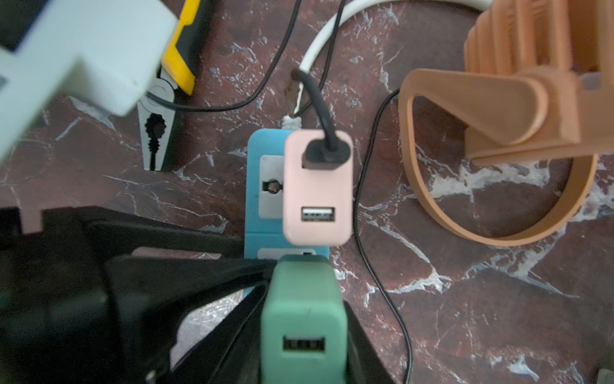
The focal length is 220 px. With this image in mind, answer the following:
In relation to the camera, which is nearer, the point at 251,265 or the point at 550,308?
the point at 251,265

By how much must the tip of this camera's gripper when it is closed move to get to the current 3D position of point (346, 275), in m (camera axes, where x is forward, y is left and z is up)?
(0.061, -0.031, -0.007)

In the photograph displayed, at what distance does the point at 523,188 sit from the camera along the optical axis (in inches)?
6.42

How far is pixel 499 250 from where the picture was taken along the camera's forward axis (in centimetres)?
16.2

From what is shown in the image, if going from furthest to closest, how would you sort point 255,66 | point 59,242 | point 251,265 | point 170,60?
1. point 255,66
2. point 170,60
3. point 251,265
4. point 59,242

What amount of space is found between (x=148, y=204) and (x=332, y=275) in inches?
5.39

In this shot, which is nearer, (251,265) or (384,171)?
(251,265)

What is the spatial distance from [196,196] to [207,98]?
6.5cm

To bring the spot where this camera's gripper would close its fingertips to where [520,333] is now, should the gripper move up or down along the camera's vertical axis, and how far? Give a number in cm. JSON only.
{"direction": "down", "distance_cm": 5.1}

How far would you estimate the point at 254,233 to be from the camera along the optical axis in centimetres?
12.3

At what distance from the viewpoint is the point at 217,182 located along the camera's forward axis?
152mm

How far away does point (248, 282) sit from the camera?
99mm

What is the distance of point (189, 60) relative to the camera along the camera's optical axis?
5.44 inches

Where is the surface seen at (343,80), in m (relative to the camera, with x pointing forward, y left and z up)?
(0.157, -0.030, 0.074)

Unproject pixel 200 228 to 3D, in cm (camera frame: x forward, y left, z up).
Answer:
(15.1, 7.1, -2.5)

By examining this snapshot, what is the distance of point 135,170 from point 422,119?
20.8cm

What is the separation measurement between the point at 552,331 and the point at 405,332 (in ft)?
0.381

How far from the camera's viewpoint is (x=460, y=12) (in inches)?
6.36

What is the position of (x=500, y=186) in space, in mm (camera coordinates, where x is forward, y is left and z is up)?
(162, -150, 2)

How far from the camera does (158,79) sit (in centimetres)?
13.5

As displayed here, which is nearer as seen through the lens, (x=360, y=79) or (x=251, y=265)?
(x=251, y=265)

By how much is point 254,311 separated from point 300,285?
2.7 cm

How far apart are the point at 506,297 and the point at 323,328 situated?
182 millimetres

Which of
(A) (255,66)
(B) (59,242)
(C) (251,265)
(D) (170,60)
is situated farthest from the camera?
(A) (255,66)

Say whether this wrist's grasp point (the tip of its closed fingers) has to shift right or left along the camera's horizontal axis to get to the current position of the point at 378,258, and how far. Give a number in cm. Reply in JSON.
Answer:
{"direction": "right", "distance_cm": 5.5}

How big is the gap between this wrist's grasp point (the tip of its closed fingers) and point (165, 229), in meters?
0.074

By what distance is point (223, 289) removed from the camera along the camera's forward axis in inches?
3.22
